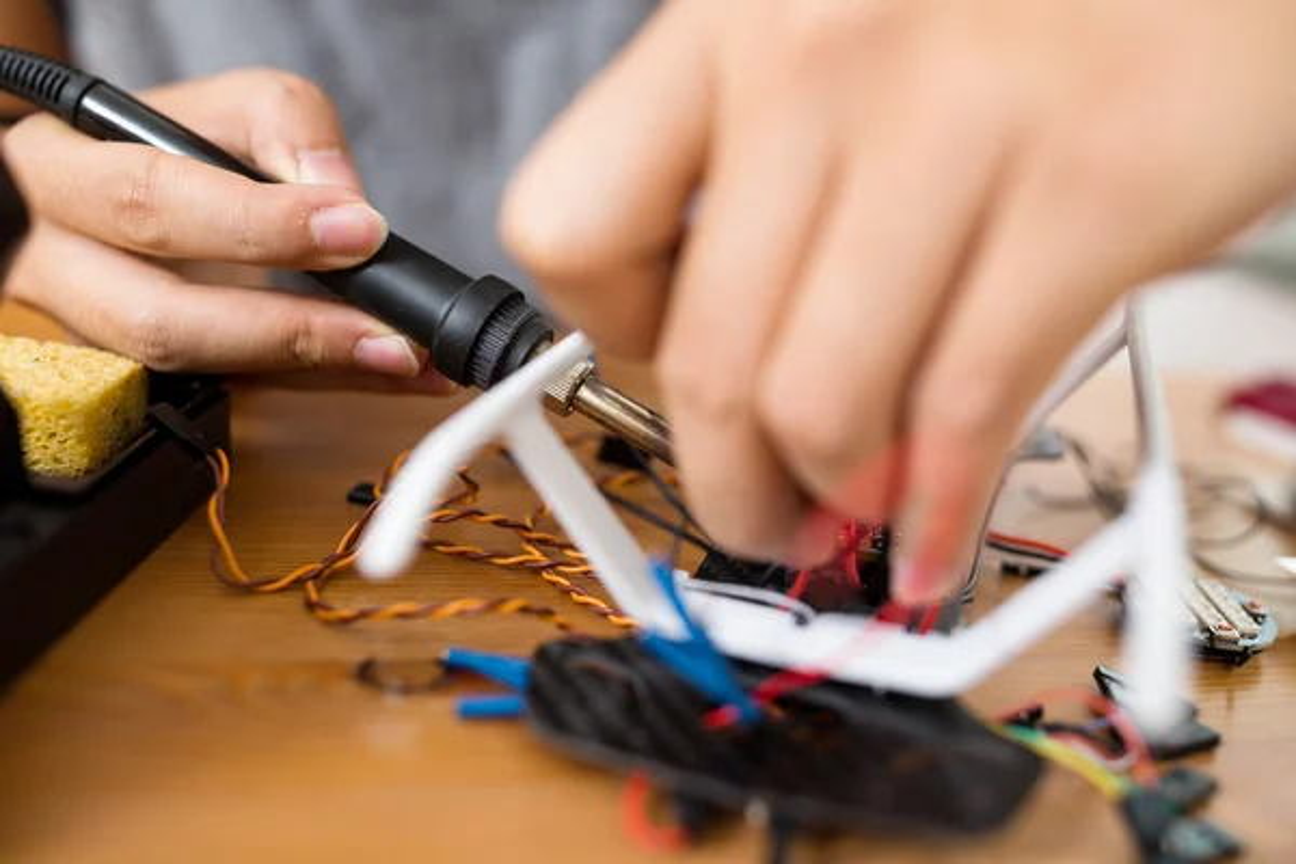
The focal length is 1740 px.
Estimate depth: the drone. Use mm. 367 mm from the camera.
Given 500 mm, is the red wire seen at [644, 821] nearer the camera than that? yes
Could you estimate how far the wire bundle seen at [446, 513] is from the camera? Use mm. 456 mm or so.
camera distance: pixel [115, 290] less than the blue zip tie seen at [696, 655]? no
How far is it from the blue zip tie seen at [696, 655] over to the red wire seen at [644, 821]? Use mm. It comes to 39 mm.
Say the depth of the electronic component seen at [783, 746]. Use mm. Roughly 333 mm from the viewpoint.
What's the z-distance of pixel [1178, 238] from the camera? Use mm. Roughly 325 mm.
